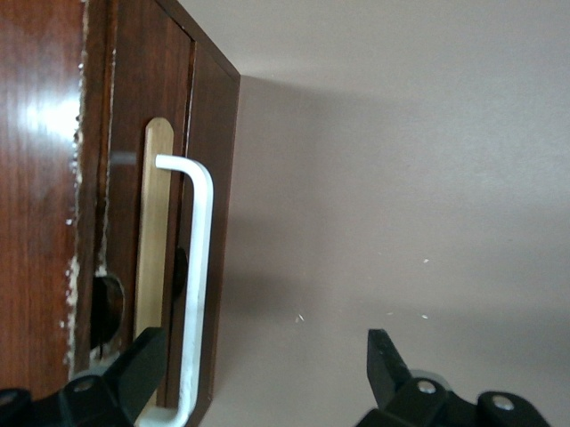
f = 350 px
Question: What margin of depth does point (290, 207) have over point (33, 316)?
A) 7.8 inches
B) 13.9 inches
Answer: A

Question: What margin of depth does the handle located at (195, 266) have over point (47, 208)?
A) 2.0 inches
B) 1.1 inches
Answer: A

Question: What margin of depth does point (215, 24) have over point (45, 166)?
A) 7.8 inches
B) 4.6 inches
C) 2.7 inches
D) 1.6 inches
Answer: A

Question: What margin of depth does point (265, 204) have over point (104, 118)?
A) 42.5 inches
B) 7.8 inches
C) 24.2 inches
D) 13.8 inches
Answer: B

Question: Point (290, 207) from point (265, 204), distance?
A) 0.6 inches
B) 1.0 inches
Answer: B

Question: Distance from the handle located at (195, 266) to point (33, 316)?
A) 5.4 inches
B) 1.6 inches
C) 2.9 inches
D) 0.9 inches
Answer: C

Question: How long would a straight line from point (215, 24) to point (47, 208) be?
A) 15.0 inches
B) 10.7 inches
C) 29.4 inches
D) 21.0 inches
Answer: B

